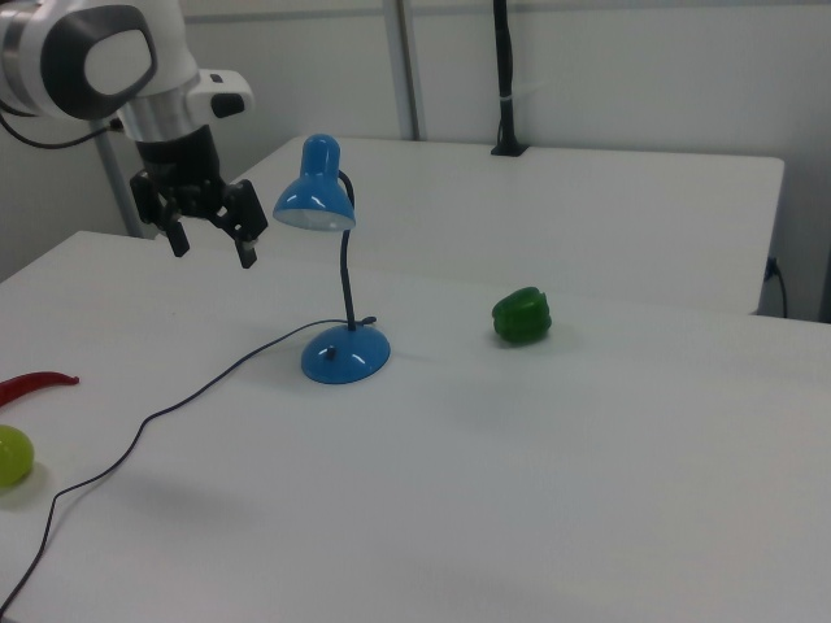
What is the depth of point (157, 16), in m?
0.707
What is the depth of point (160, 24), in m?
0.711
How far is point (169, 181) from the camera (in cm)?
80.1
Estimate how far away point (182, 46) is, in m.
0.747
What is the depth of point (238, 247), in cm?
86.4
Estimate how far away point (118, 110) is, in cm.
75.9
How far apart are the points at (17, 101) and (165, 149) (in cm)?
14.5
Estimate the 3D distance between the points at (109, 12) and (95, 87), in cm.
6.7
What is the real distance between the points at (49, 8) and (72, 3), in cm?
1.8
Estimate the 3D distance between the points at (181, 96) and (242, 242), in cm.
17.3
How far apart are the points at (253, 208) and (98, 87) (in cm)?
21.9
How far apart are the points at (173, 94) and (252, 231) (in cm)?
16.2
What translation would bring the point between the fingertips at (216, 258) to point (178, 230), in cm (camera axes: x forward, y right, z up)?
-0.2, -4.3, 3.3
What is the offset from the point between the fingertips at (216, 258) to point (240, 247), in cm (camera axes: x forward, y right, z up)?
-4.4, 3.8, 1.0
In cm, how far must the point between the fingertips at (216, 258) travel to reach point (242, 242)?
6.2
